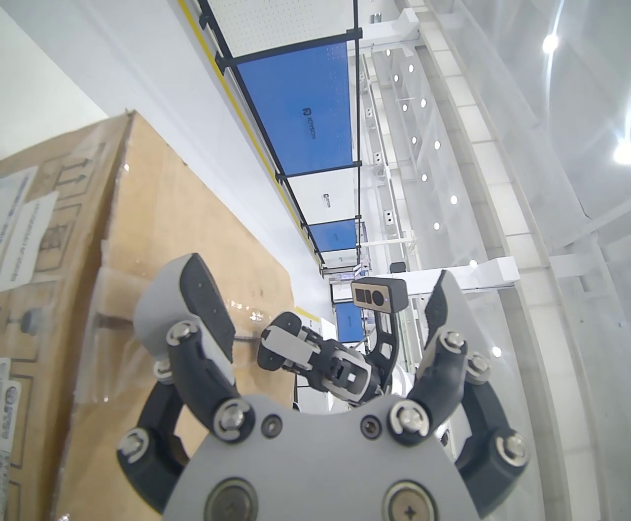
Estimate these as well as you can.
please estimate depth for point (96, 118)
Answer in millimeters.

Looking through the camera, point (96, 118) is about 262 millimeters away.

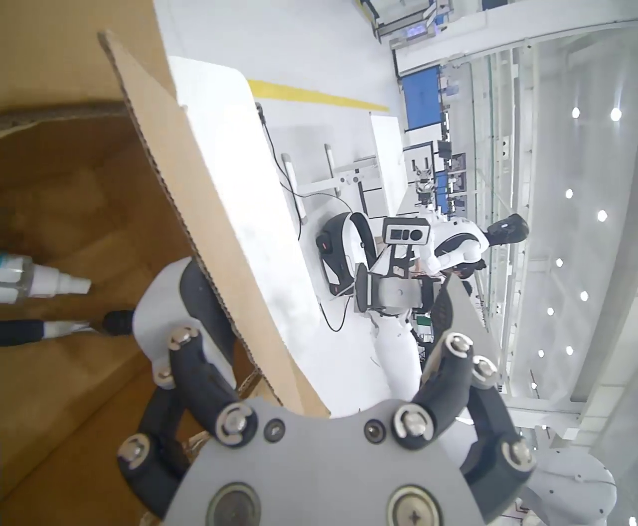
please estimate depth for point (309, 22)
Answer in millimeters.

Looking through the camera, point (309, 22) is about 2065 millimeters away.

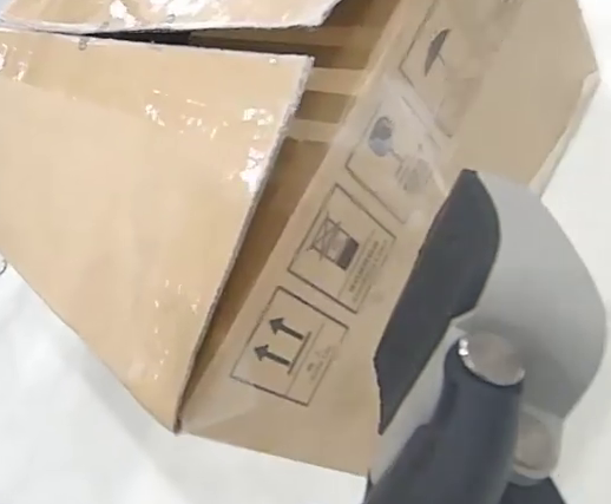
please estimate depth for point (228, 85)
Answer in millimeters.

Looking through the camera, point (228, 85) is about 187 millimeters away.

